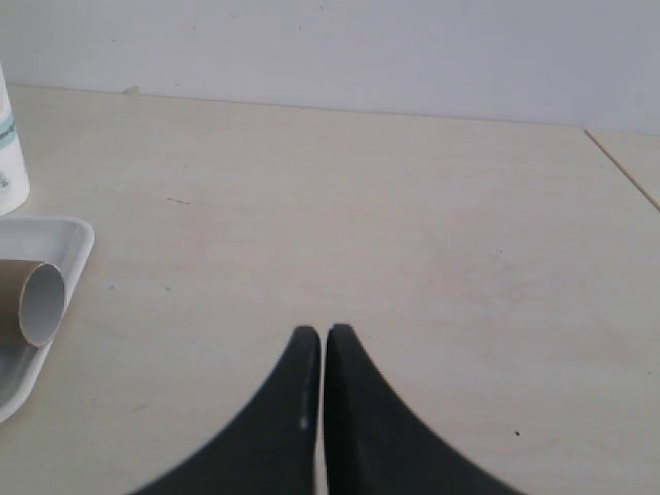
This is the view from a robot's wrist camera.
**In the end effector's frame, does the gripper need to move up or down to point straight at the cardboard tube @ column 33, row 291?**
Down

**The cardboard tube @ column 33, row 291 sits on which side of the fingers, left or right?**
Left

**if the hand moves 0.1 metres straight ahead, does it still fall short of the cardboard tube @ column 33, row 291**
Yes

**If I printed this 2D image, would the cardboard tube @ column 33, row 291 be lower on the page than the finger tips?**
No

